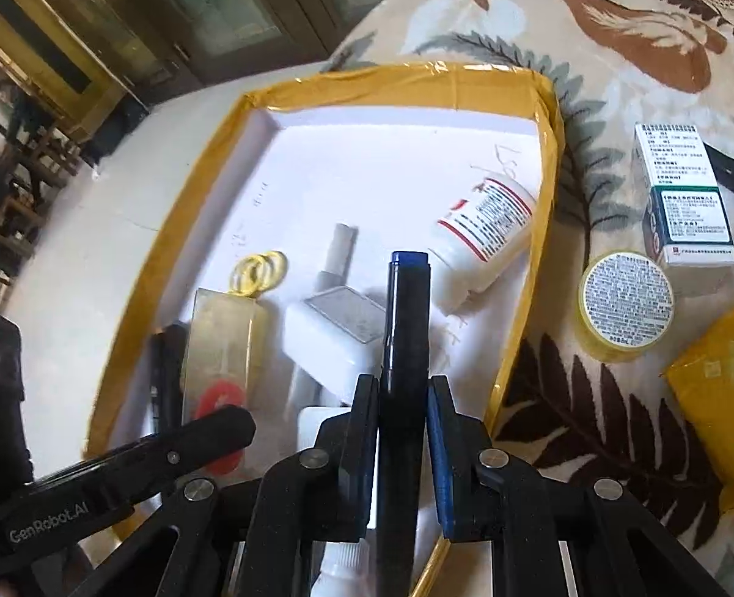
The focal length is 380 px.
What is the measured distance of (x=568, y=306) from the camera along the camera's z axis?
5.92 inches

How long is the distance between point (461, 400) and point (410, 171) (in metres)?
0.13

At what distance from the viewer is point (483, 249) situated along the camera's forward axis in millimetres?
139

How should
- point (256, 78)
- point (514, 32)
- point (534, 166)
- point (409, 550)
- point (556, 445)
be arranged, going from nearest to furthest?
point (409, 550), point (556, 445), point (534, 166), point (514, 32), point (256, 78)

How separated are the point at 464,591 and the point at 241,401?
0.459ft

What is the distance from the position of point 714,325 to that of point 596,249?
0.07m

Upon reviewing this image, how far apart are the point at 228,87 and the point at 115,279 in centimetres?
99.3

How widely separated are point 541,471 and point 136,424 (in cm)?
25.5

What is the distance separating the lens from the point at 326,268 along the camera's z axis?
19.3 centimetres

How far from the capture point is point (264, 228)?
0.24 metres

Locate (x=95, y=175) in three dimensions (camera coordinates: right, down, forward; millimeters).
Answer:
(-1886, -826, 1996)

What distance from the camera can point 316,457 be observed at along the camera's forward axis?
0.08 m

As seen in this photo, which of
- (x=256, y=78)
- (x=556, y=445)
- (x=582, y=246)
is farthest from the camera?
(x=256, y=78)

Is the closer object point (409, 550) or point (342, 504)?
point (342, 504)

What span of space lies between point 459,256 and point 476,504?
3.75 inches

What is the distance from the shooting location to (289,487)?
71 millimetres

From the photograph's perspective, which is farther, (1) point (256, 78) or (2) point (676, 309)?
(1) point (256, 78)

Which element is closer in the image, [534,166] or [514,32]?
[534,166]

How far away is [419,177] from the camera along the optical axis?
20.3cm

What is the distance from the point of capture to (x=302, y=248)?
0.22m

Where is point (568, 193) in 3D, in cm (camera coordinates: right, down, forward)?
(10.0, -5.3, 16.6)

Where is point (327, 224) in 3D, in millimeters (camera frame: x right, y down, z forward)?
(-23, -43, 216)

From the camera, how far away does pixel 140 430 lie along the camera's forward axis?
0.22m
